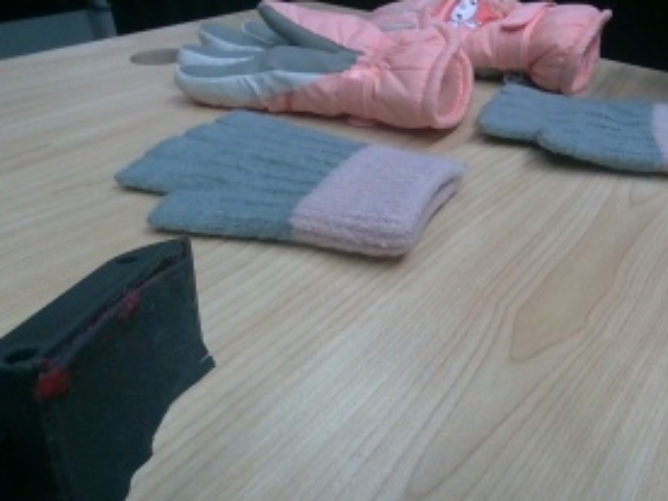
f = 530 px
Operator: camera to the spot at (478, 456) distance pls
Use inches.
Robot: 5.6
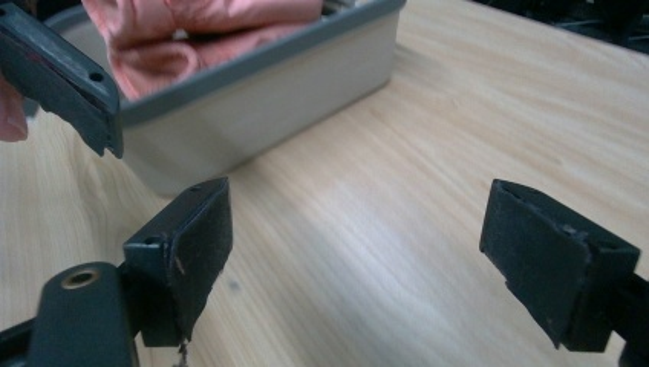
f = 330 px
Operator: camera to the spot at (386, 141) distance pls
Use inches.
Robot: 10.7
